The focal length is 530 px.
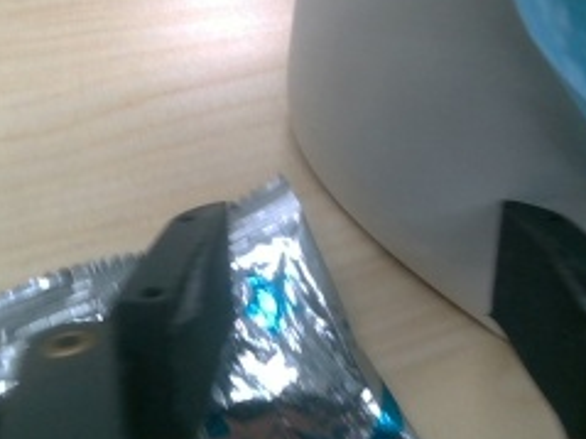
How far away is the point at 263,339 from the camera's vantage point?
113 millimetres

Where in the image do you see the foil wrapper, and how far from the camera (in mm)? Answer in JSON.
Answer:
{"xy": [285, 403], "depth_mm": 117}

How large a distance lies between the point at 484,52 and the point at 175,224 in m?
0.059

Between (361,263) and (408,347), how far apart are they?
0.084 feet

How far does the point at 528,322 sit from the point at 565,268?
13mm

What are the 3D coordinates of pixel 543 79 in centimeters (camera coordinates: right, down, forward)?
(3.8, -2.1, 7.9)

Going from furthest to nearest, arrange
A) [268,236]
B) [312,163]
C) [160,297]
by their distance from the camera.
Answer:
[312,163] → [268,236] → [160,297]

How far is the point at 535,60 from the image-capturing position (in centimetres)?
7.8

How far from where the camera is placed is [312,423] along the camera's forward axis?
11.7 centimetres

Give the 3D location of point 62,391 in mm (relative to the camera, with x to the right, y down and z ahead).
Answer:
(-26, 20, 62)

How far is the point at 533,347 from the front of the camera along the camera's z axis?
0.086 metres

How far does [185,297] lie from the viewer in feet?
0.252

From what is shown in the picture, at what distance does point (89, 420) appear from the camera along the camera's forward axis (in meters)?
0.057

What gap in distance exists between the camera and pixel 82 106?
0.160m

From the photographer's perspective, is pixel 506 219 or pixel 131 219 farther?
pixel 131 219

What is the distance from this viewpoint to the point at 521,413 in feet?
0.436

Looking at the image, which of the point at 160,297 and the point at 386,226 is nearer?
the point at 160,297

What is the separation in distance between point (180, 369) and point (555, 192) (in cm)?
6.7
